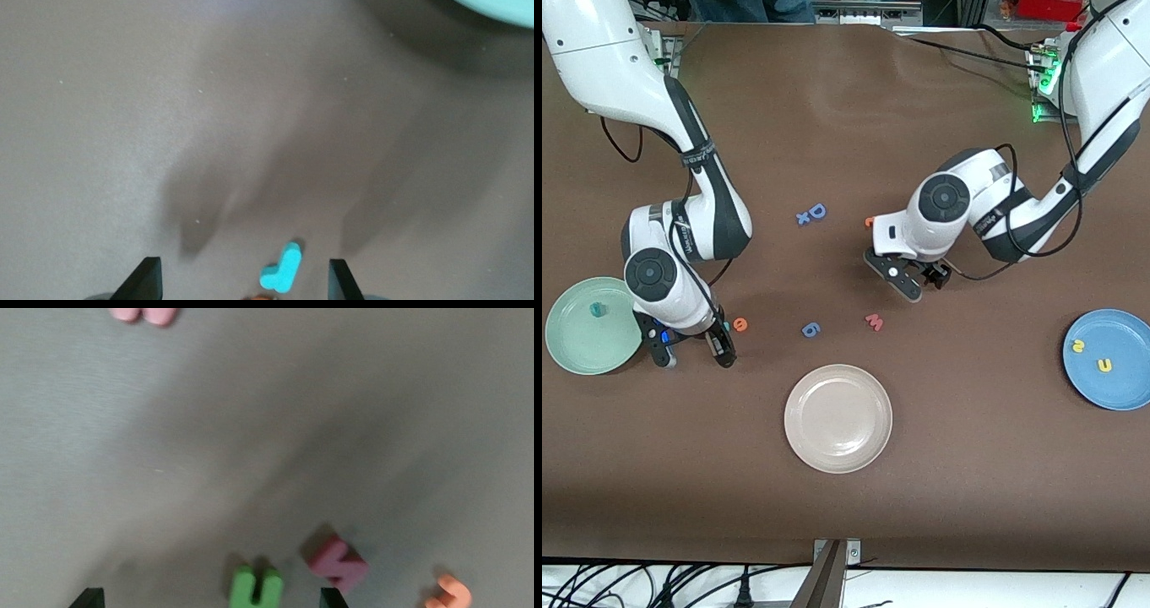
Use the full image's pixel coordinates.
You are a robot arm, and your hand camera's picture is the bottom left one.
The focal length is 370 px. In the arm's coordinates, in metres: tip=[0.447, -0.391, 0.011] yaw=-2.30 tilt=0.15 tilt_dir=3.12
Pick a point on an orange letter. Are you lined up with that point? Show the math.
Orange letter: at (446, 602)
Where the gripper would land: (212, 573)
Error right in the picture ≈ 0.125 m
Error up in the picture ≈ -0.025 m
Picture right, in the arm's axes = (cos(yaw), sin(yaw)) = (cos(-2.30), sin(-2.30)) = (-0.666, -0.746)
Picture up, in the arm's axes = (-sin(yaw), cos(yaw)) = (0.746, -0.666)
Move = error right * picture right + error up * picture up = 0.125 * (-0.666, -0.746) + (-0.025) * (0.746, -0.666) = (-0.102, -0.077) m
Target = tip + move = (0.447, -0.391) + (-0.102, -0.077) = (0.345, -0.468) m
Distance to move = sqrt((-0.102)^2 + (-0.077)^2) = 0.128 m
Lined up (within 0.02 m)? 0.128 >= 0.02, so no
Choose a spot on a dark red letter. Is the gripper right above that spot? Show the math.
Dark red letter: at (338, 563)
Where the gripper would land: (212, 573)
Error right in the picture ≈ 0.063 m
Error up in the picture ≈ 0.003 m
Picture right, in the arm's axes = (cos(yaw), sin(yaw)) = (cos(-2.30), sin(-2.30)) = (-0.666, -0.746)
Picture up, in the arm's axes = (-sin(yaw), cos(yaw)) = (0.746, -0.666)
Move = error right * picture right + error up * picture up = 0.063 * (-0.666, -0.746) + 0.003 * (0.746, -0.666) = (-0.040, -0.049) m
Target = tip + move = (0.447, -0.391) + (-0.040, -0.049) = (0.407, -0.440) m
Distance to move = sqrt((-0.040)^2 + (-0.049)^2) = 0.063 m
Lined up (within 0.02 m)? 0.063 >= 0.02, so no
